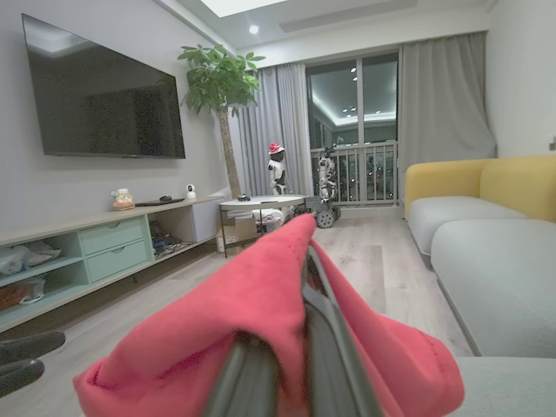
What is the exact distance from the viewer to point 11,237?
4.264 ft

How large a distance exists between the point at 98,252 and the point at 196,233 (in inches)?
30.69

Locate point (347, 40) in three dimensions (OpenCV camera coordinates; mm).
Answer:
(856, -2054, 3475)

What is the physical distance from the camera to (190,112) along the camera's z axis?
2.873 metres

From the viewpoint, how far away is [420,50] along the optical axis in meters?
3.256

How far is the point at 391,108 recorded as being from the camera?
366.4 cm

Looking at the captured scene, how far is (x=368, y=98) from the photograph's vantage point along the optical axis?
376.6 cm

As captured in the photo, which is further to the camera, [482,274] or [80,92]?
[80,92]

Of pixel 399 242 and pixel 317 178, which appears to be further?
pixel 317 178

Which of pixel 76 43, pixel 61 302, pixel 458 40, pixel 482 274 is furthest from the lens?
pixel 458 40

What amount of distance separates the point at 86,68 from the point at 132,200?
35.54 inches

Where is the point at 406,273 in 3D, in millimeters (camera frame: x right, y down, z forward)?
(795, 404, 1753)

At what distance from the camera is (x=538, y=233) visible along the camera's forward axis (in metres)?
1.110

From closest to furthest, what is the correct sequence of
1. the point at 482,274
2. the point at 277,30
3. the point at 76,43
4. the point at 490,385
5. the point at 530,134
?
the point at 490,385 < the point at 482,274 < the point at 76,43 < the point at 530,134 < the point at 277,30

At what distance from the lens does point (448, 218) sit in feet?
5.394

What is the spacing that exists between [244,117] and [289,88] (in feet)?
2.308

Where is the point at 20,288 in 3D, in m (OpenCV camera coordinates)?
(-1.199, 0.372, 1.377)

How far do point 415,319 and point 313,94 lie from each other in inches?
136.80

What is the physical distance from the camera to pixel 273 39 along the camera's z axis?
149.14 inches

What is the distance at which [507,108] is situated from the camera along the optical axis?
8.589ft

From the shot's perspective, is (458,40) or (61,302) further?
(458,40)

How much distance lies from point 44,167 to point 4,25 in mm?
757

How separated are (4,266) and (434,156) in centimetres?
373.8
